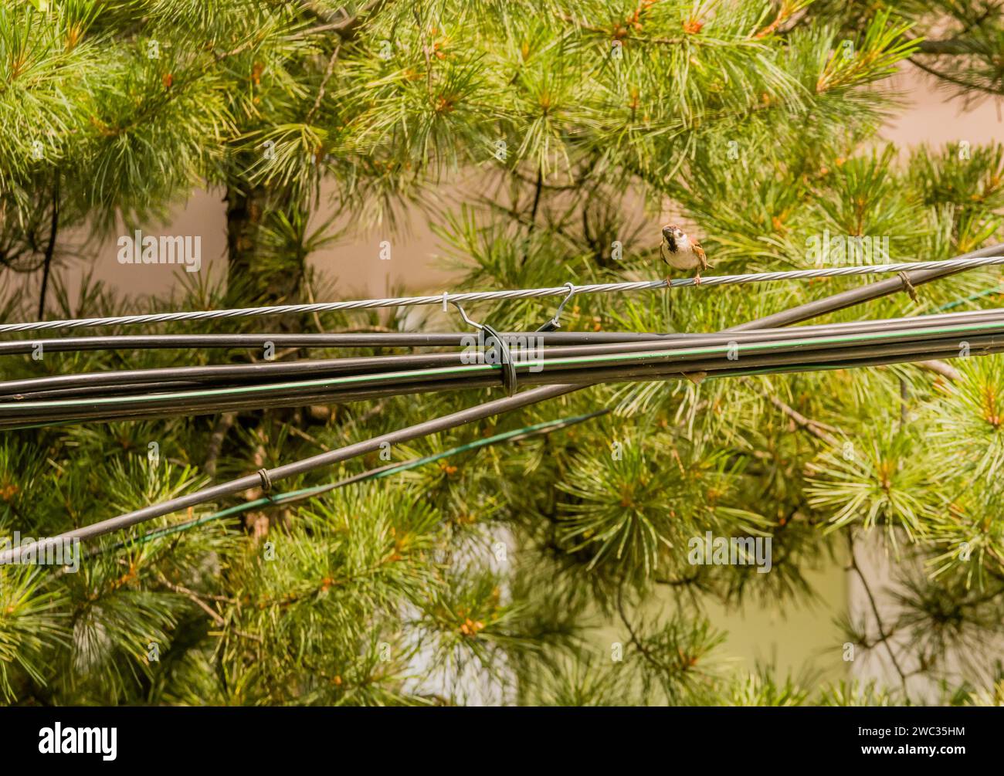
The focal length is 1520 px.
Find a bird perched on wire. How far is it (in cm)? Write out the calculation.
Pixel: (682, 252)
Edges: (663, 227), (701, 272)
Size in the image = √((701 − 663)² + (272 − 227)²) = 59 px
Physical size ≈ 12.0 cm
Distance = focal length × physical size / size in the image = 1520 × 12.0 / 59 = 309.2 cm
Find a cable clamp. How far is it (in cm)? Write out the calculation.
Pixel: (501, 350)
Edges: (459, 302), (515, 391)
Size in the image = √((515 − 459)² + (391 − 302)²) = 105 px
Physical size ≈ 18.5 cm
Distance = focal length × physical size / size in the image = 1520 × 18.5 / 105 = 267.8 cm
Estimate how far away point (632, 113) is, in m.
3.56
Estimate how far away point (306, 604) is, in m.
3.42
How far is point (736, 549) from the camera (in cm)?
381.3
